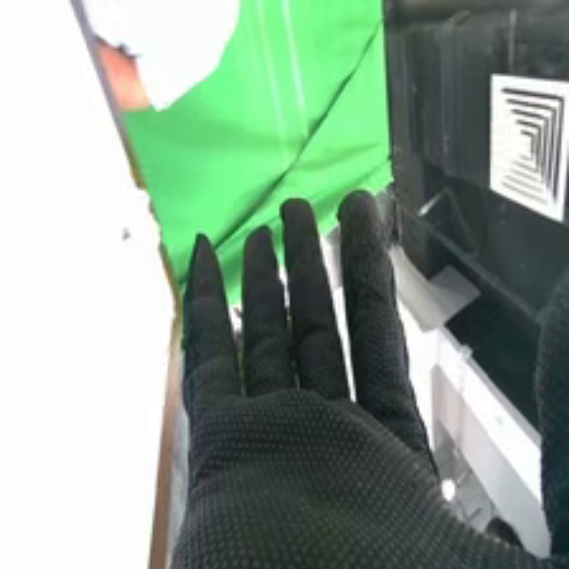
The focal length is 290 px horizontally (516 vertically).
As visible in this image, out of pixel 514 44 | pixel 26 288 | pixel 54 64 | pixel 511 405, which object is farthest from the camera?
pixel 511 405

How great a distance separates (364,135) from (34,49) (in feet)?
4.36

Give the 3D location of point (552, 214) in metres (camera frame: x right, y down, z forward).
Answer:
(1.622, -0.233, 1.741)

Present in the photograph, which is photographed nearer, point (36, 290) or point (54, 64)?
point (36, 290)

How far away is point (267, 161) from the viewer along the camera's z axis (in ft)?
3.95

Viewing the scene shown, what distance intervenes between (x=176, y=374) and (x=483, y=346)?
125.93 inches

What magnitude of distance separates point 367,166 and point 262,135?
548 millimetres

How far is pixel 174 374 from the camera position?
0.41 meters

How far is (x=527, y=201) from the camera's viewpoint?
1853 millimetres

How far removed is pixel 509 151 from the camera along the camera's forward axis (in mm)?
1880

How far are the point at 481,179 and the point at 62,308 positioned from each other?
2.52m

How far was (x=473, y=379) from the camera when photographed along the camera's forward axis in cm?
272.1

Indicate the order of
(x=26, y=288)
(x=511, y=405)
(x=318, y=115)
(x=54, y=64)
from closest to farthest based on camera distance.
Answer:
(x=26, y=288)
(x=54, y=64)
(x=318, y=115)
(x=511, y=405)

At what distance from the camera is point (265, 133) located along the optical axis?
3.879ft

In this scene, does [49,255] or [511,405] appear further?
[511,405]

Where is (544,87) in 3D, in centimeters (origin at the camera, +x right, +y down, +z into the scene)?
(148.5, -63.2, 164.3)

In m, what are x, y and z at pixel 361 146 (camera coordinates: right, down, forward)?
(0.367, -0.377, 1.408)

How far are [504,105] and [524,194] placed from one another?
35.3 cm

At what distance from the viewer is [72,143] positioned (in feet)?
0.98

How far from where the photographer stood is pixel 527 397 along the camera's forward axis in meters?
2.47

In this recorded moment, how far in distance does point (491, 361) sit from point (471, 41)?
1.70m

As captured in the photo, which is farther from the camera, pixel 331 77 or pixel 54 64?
pixel 331 77

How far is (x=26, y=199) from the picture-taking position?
0.717ft
